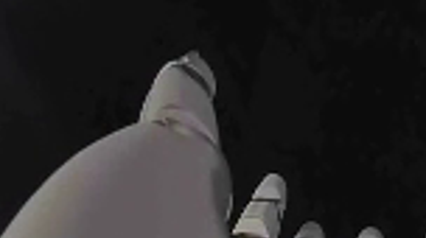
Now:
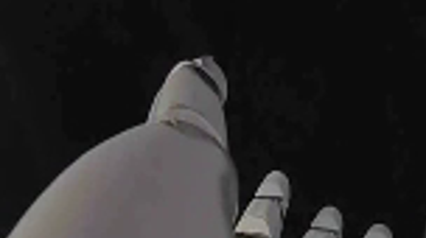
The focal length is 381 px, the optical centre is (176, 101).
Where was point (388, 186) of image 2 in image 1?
[406, 218]
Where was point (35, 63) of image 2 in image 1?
[58, 94]
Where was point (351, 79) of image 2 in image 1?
[372, 115]
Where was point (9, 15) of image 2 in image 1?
[33, 46]
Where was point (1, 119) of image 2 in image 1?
[24, 149]
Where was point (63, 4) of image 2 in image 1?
[86, 37]
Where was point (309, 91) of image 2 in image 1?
[331, 126]
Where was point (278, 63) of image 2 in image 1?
[300, 98]
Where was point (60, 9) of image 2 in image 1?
[83, 42]
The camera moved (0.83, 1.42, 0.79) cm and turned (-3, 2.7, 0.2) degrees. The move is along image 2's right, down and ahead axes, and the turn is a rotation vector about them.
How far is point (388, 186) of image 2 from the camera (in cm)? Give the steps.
Same point in image 1: (406, 218)
Lens distortion: too large to triangulate
Depth ≈ 52.5 cm
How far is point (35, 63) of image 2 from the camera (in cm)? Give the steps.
Same point in image 1: (58, 94)
Lens distortion: too large to triangulate
Depth ≈ 80.5 cm
